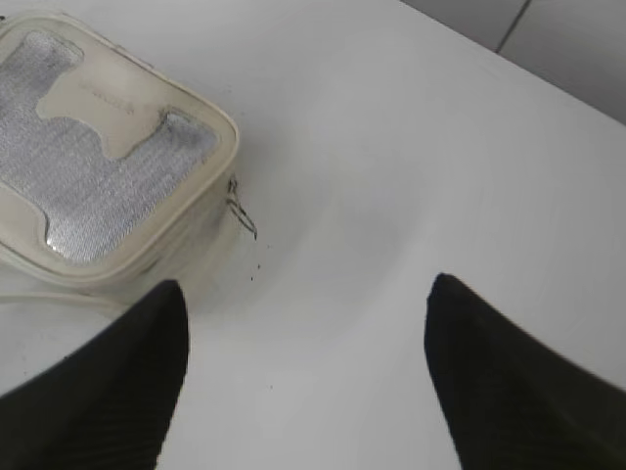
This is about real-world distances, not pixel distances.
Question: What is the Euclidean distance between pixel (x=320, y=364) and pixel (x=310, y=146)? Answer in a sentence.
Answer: The distance separating pixel (x=320, y=364) and pixel (x=310, y=146) is roughly 20.4 cm.

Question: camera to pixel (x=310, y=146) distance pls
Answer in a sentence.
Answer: Seen from the camera, pixel (x=310, y=146) lies at a depth of 46.7 cm.

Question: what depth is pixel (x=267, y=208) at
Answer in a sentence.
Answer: Measured from the camera, pixel (x=267, y=208) is 43.9 cm away.

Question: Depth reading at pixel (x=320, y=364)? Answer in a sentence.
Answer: Pixel (x=320, y=364) lies at roughly 39.0 cm from the camera.

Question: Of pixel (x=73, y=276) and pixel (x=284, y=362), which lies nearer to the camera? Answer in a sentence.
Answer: Comparing pixel (x=73, y=276) with pixel (x=284, y=362), the nearer to the camera is pixel (x=73, y=276).

